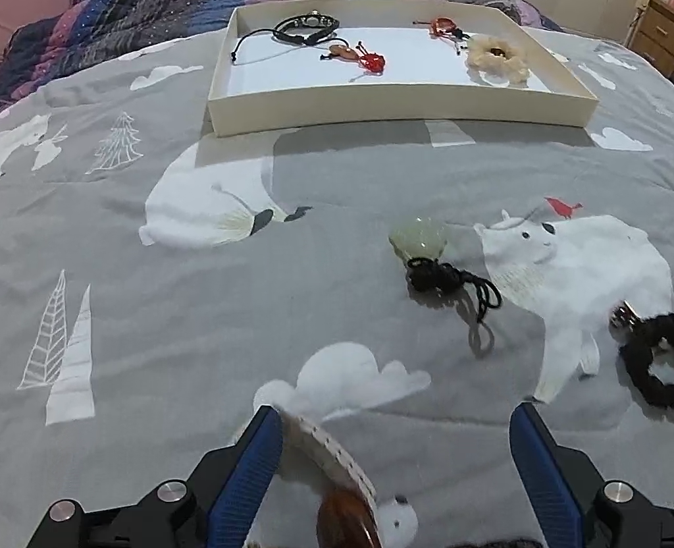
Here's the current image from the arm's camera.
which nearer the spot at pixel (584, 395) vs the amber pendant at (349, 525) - The amber pendant at (349, 525).
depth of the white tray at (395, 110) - 0.291 m.
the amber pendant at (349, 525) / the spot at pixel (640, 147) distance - 0.405 m.
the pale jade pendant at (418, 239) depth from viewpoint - 0.225 m.
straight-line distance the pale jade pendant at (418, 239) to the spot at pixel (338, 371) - 0.089 m.
